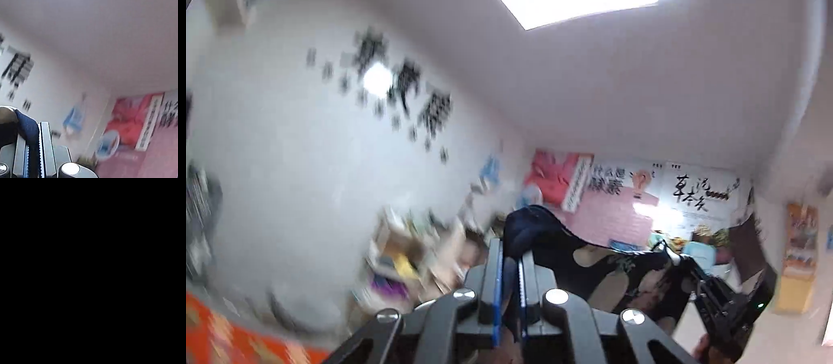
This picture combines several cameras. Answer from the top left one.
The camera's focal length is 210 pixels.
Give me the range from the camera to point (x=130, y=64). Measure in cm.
About 145.9 cm from the camera.
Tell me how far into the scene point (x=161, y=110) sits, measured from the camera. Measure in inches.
57.3 in from the camera.
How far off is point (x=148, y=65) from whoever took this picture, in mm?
1376 mm from the camera.
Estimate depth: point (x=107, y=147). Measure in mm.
I'd say 1669 mm.
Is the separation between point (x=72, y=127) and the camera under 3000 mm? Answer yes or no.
Yes
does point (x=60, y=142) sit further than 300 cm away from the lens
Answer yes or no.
No
